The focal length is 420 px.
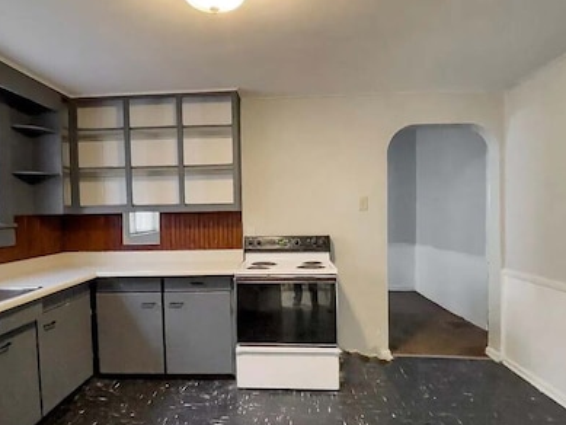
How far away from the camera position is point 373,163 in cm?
364

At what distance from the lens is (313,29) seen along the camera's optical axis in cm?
233

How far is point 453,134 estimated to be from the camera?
5267mm

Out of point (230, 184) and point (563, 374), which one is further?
point (230, 184)

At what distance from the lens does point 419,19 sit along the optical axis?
7.35 feet

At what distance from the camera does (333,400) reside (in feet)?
9.21

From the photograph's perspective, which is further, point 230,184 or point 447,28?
point 230,184

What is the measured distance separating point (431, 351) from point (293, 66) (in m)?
2.72

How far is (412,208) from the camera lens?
6.62m

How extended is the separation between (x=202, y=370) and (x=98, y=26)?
93.9 inches

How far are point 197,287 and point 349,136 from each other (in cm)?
181

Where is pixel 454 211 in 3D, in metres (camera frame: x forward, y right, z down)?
(5.16, 2.07, 0.00)

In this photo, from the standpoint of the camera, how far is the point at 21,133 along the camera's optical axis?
3.13 meters

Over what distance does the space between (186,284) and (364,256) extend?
154 cm

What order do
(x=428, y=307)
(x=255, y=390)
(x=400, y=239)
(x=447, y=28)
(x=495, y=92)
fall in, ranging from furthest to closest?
(x=400, y=239) > (x=428, y=307) > (x=495, y=92) > (x=255, y=390) > (x=447, y=28)

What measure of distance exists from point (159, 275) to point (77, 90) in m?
1.61

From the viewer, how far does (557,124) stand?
9.48 ft

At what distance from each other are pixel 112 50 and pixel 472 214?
3925 millimetres

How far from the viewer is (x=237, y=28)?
2288 mm

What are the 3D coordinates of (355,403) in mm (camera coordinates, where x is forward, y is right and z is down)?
(2760, 482, 1285)

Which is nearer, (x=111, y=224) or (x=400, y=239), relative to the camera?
(x=111, y=224)

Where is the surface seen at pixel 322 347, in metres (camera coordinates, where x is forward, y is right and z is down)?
(2.94, 0.27, 0.96)

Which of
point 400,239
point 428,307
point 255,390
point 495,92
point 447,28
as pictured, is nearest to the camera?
point 447,28
